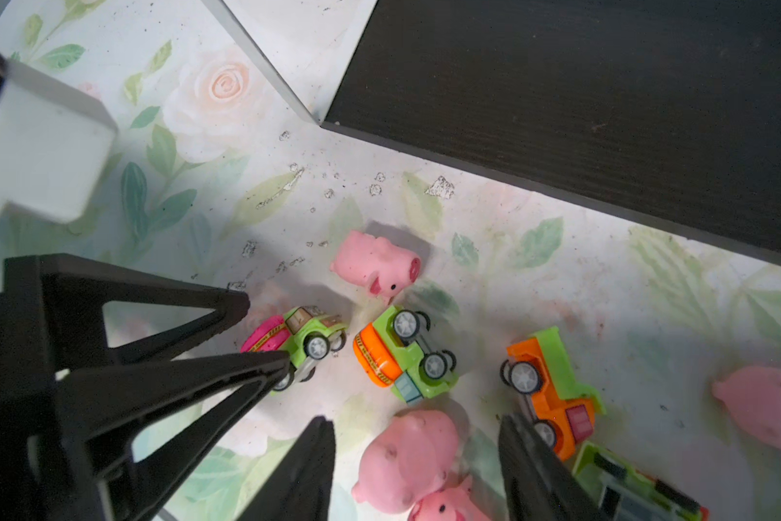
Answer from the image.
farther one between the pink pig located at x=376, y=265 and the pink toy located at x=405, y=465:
the pink pig
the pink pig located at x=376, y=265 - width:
2.6 centimeters
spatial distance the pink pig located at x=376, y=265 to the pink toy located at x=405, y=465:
8.7 centimeters
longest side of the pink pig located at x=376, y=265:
4.3 centimeters
